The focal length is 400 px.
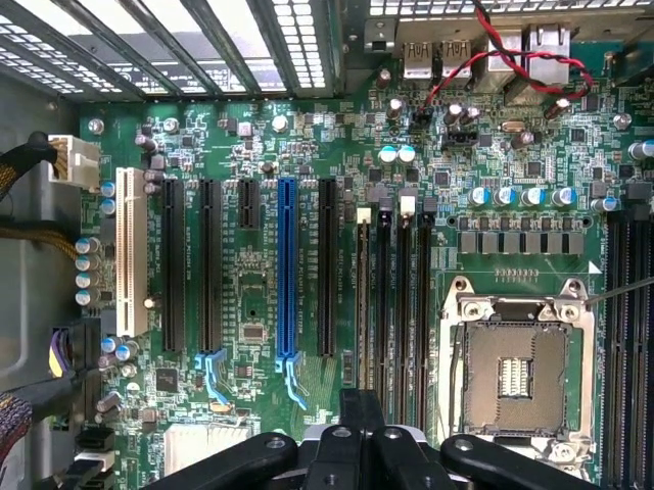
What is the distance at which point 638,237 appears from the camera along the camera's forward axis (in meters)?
0.193

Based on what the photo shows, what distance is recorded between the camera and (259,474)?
0.091 metres

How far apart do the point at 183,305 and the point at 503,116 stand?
19.2 cm

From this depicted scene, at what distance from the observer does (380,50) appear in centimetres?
18.3

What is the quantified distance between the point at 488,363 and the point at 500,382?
0.011 meters

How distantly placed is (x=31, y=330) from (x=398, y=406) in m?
0.187

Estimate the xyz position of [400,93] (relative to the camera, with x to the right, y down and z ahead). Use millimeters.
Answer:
(38, -80, 205)

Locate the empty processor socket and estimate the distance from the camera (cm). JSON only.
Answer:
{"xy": [511, 372], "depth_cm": 20.4}

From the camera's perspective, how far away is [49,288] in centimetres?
20.4

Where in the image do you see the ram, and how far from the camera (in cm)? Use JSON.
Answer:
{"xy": [363, 305], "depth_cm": 20.7}

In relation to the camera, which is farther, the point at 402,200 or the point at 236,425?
the point at 236,425

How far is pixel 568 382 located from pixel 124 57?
25.6 cm

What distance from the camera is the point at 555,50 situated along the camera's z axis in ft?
0.558

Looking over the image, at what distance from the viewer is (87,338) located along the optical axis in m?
0.206

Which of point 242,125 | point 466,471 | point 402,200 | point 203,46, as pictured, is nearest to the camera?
point 466,471

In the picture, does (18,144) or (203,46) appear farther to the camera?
(18,144)

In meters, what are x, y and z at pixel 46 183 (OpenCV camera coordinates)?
(-0.144, -0.034, 0.204)

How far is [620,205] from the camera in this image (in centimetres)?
19.8

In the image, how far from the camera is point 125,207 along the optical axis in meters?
0.202
